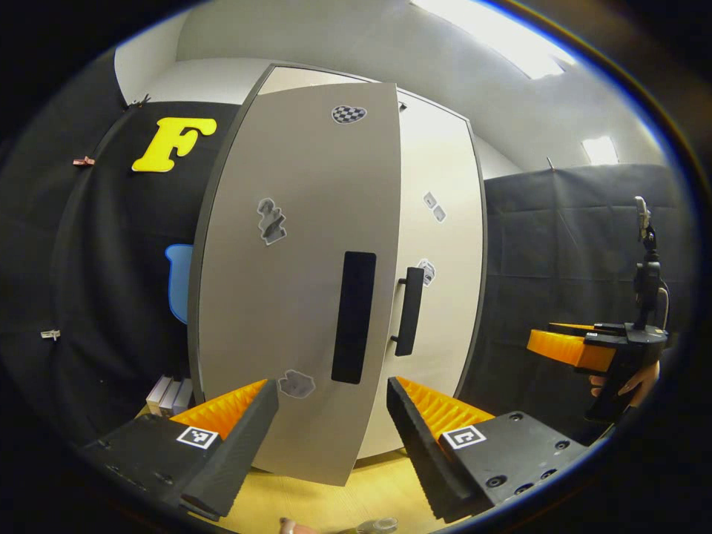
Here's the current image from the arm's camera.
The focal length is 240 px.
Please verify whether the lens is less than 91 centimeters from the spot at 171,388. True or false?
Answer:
true
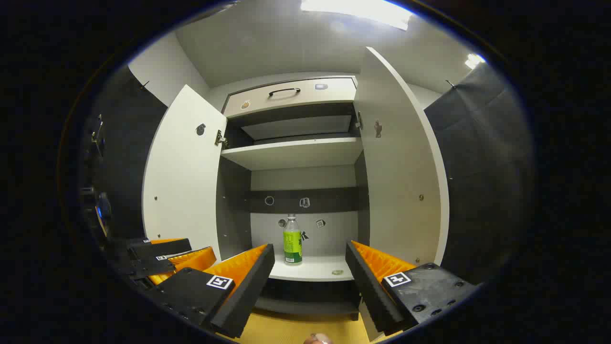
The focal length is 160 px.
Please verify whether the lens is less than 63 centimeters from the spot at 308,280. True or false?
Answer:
true
